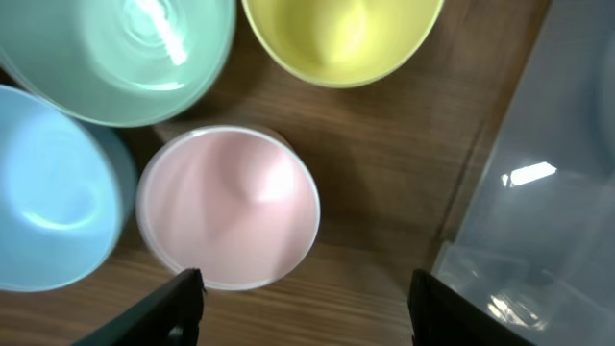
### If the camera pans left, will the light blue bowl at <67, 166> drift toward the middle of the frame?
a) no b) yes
b

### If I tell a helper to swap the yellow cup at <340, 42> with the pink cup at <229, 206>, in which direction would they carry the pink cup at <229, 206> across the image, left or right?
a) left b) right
b

